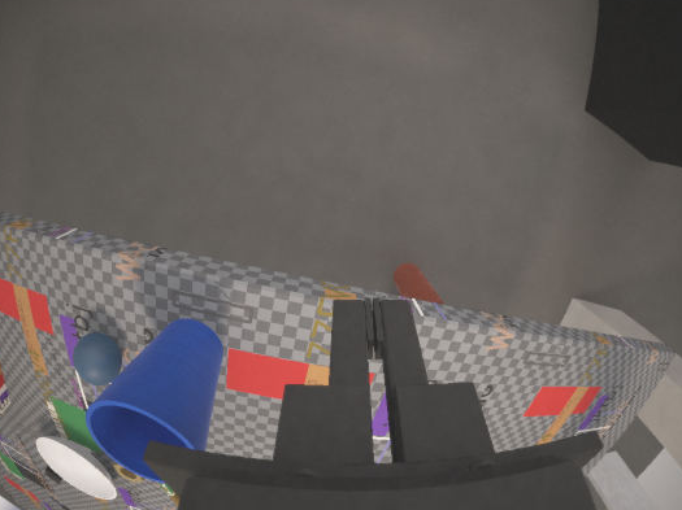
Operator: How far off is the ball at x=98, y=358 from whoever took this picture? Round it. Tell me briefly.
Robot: 7 inches or so.
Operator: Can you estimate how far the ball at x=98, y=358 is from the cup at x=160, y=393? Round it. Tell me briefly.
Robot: Somewhere around 4 inches.
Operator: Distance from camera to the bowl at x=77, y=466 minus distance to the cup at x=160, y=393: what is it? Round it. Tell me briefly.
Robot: Around 5 inches, I think.
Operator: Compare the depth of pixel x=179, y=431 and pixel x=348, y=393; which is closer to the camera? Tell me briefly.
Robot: Pixel x=348, y=393, I think.
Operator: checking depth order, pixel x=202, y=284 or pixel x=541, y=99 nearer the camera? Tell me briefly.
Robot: Pretty sure it's pixel x=202, y=284.
